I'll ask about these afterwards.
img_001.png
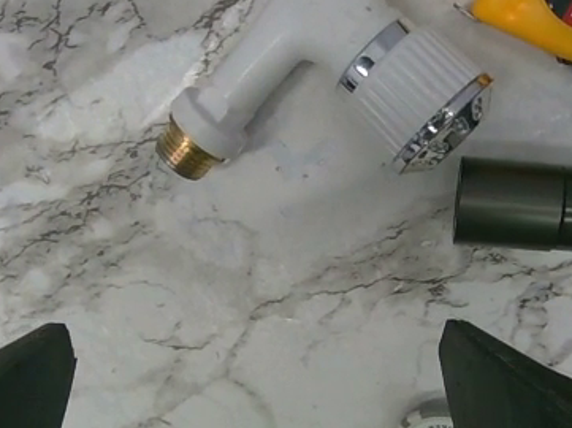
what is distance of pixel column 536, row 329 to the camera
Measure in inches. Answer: Approx. 8.6 inches
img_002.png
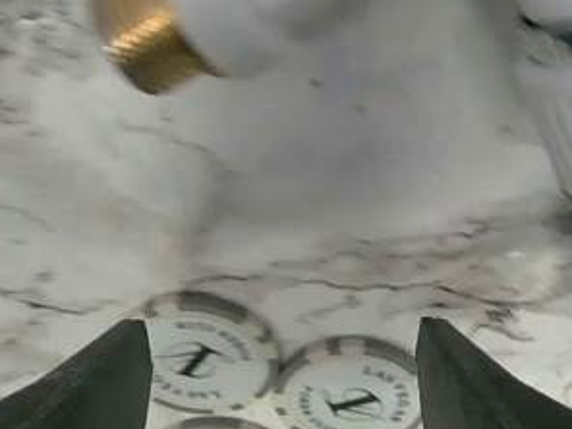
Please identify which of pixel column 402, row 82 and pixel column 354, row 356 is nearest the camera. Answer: Pixel column 402, row 82
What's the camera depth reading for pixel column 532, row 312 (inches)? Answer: Approx. 6.7 inches
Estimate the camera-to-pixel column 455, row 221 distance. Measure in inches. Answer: Approx. 6.2 inches
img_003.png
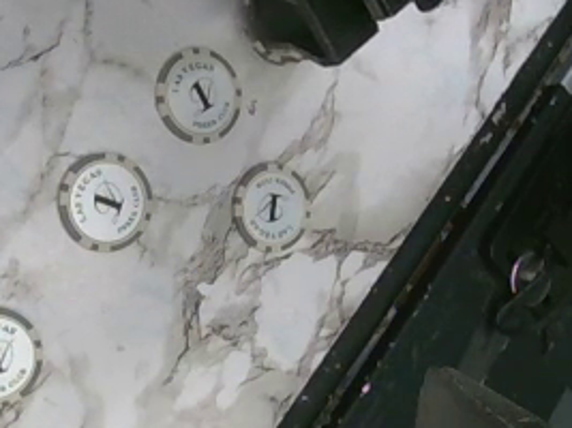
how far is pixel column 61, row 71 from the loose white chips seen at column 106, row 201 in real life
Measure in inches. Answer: Approx. 2.1 inches
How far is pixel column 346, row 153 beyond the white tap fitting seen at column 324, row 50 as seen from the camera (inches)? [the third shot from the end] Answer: Approx. 1.3 inches
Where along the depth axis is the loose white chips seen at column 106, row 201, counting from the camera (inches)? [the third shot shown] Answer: Approx. 13.2 inches
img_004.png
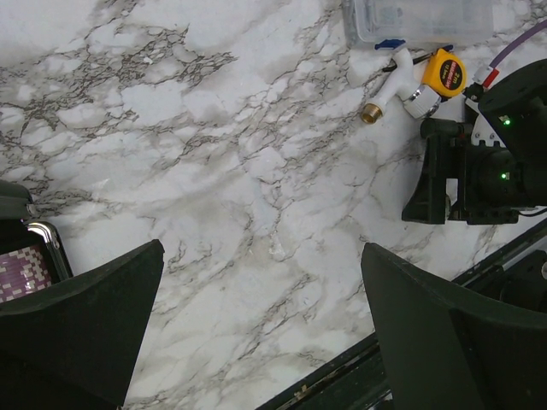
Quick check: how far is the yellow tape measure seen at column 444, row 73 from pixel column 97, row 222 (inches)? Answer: Approx. 17.9 inches
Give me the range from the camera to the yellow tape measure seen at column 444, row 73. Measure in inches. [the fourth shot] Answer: Approx. 17.2 inches
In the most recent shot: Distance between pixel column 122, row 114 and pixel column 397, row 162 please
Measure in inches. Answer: Approx. 13.2 inches
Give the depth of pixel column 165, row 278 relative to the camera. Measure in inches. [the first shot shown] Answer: Approx. 9.7 inches
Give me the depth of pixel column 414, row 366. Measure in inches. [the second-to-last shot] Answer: Approx. 17.2 inches
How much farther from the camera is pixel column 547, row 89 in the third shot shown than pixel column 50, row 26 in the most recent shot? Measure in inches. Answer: 7.1 inches
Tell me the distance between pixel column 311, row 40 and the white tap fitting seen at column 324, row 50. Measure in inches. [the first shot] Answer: Approx. 0.2 inches
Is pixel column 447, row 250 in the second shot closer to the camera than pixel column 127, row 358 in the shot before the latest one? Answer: Yes
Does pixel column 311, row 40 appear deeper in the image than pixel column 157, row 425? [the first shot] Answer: No
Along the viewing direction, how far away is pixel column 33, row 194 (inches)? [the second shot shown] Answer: Approx. 6.3 inches
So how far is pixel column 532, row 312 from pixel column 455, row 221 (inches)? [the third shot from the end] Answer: Approx. 1.3 inches
